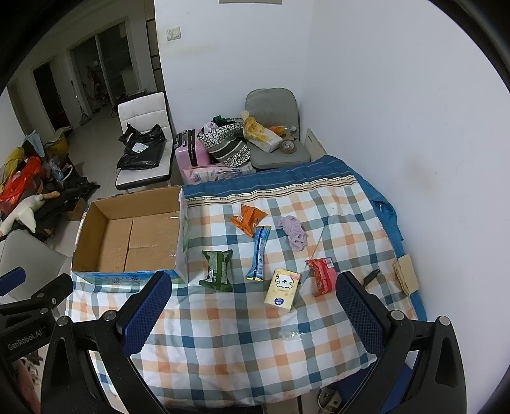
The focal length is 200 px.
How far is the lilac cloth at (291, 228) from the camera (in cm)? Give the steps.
Real size ≈ 10.1 cm
Edge pixels: (284, 216), (303, 247)
Size in pixels = √((303 − 284)² + (247 − 216)²) = 36 px
Distance from the camera = focal length × real size ÷ size in pixels = 200 × 10.1 ÷ 36 = 56.1 cm
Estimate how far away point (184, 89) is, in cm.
108.4
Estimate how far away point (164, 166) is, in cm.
117.2
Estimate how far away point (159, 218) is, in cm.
57.4
